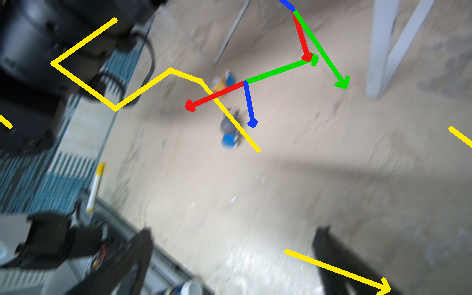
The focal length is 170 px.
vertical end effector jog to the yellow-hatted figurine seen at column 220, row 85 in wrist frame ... up: 0.045 m
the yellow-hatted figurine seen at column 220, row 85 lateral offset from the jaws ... left: 0.018 m
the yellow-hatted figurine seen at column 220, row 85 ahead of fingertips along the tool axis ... 0.238 m
